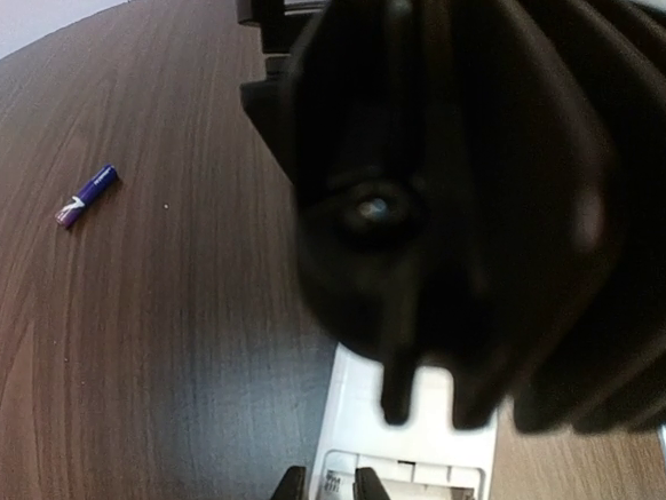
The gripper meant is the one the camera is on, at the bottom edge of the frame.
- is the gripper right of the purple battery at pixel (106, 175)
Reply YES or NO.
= YES.
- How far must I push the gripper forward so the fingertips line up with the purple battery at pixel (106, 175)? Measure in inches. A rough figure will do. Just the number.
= 5
